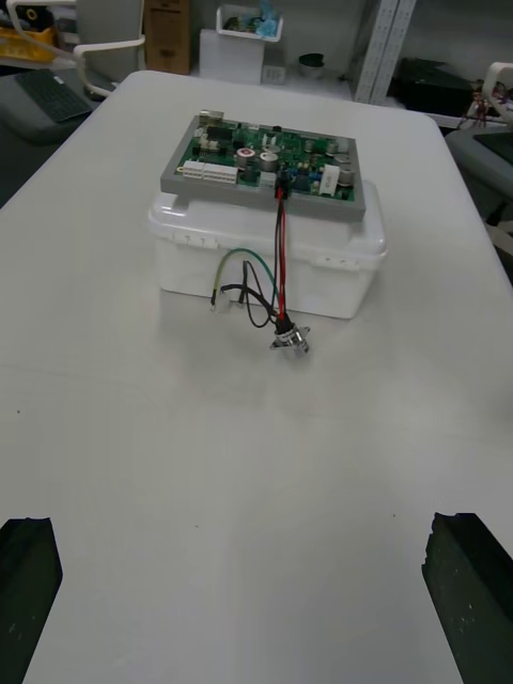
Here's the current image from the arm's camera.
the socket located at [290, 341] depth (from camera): 43 centimetres
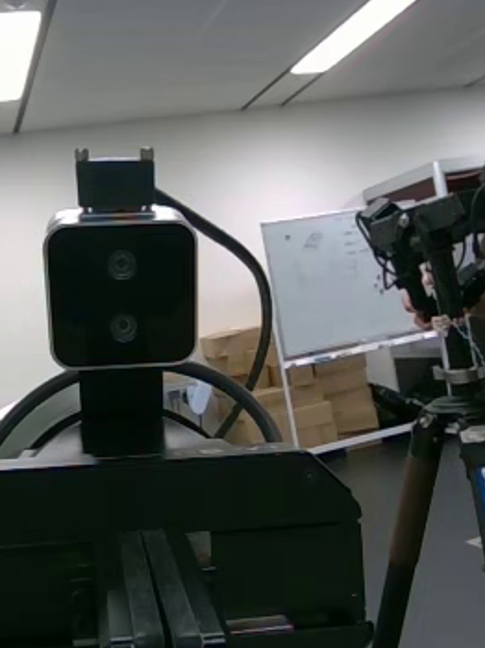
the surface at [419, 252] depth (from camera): 101 centimetres
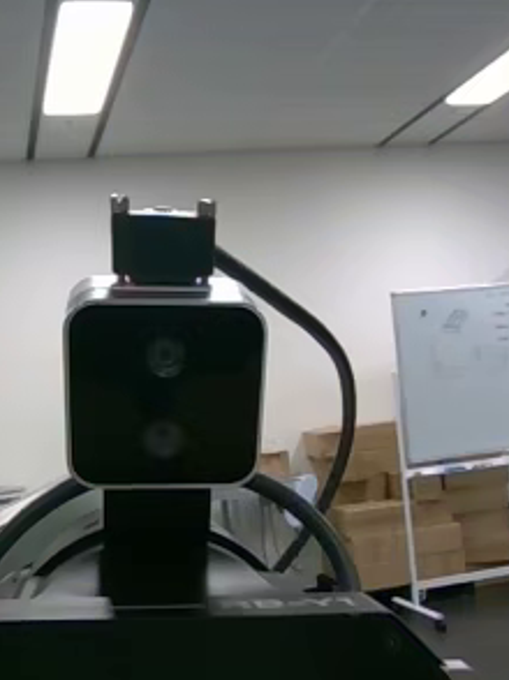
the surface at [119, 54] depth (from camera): 415 centimetres
